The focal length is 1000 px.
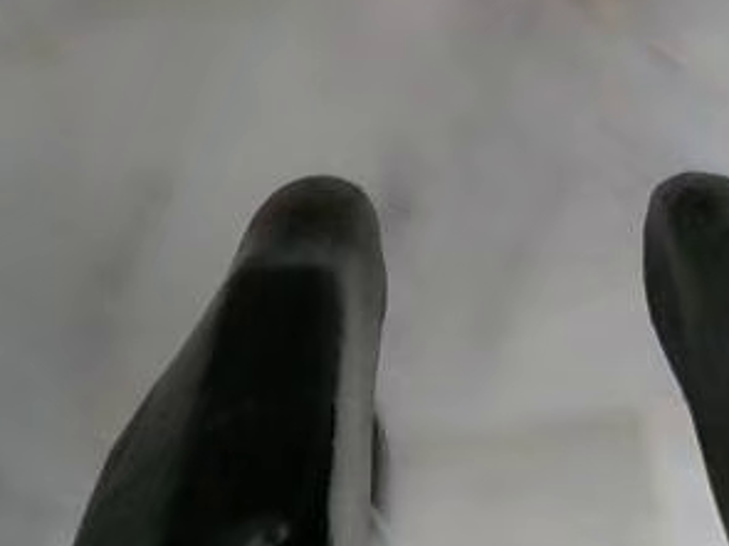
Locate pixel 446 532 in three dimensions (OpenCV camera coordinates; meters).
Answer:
(0.052, 0.164, 0.659)

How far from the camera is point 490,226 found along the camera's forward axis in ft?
2.203

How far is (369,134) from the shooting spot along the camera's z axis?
689 millimetres

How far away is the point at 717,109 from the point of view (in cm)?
68.6

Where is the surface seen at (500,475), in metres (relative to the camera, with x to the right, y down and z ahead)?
(0.088, 0.130, 0.662)

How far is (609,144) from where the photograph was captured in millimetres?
677

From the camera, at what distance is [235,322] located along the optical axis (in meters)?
0.071

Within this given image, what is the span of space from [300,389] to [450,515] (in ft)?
2.019

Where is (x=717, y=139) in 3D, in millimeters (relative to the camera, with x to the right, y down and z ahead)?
(248, -93, 683)

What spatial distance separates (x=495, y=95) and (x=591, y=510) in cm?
28.3

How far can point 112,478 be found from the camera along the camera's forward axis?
0.068 metres

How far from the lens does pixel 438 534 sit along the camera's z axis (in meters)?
0.659

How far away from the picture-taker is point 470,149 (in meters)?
0.679

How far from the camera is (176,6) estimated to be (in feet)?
2.416
